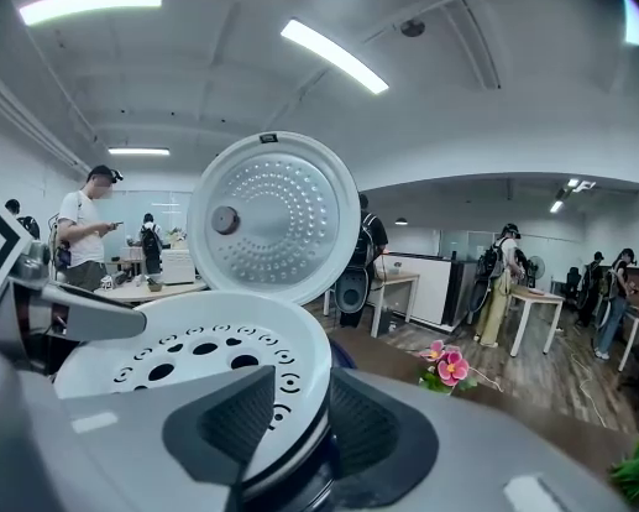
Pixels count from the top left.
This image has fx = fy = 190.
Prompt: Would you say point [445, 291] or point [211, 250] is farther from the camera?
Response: point [445, 291]

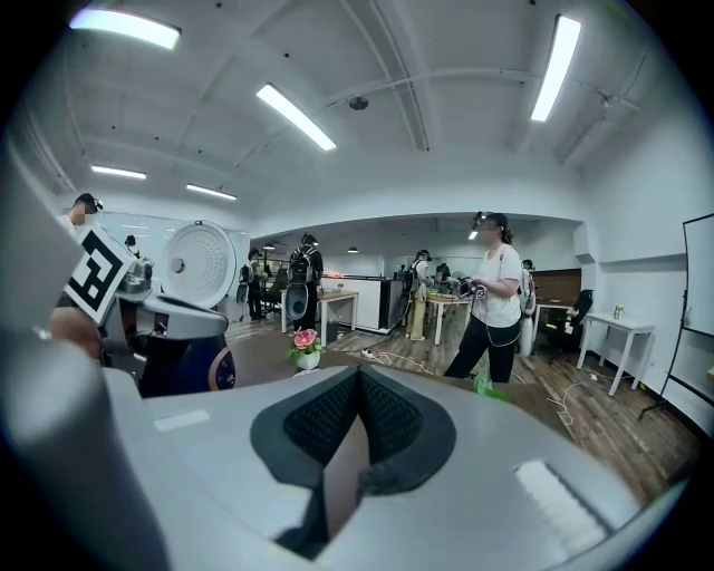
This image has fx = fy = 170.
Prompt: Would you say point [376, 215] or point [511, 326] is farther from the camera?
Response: point [376, 215]

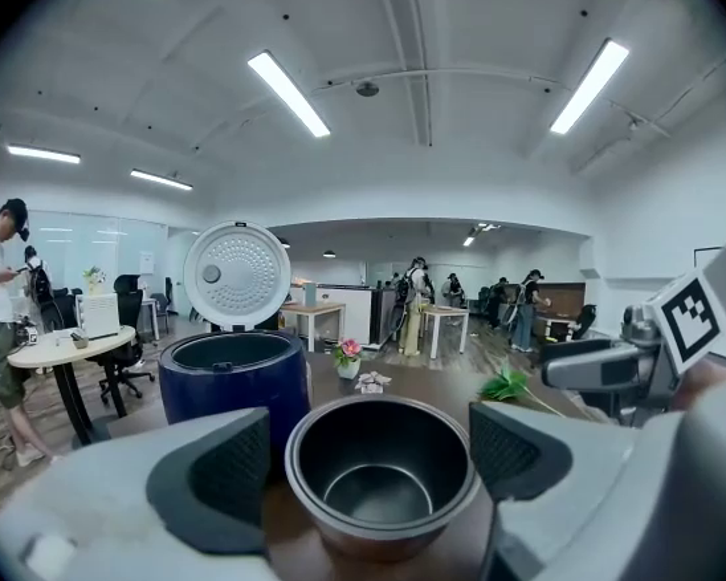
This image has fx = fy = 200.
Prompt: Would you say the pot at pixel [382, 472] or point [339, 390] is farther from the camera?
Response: point [339, 390]

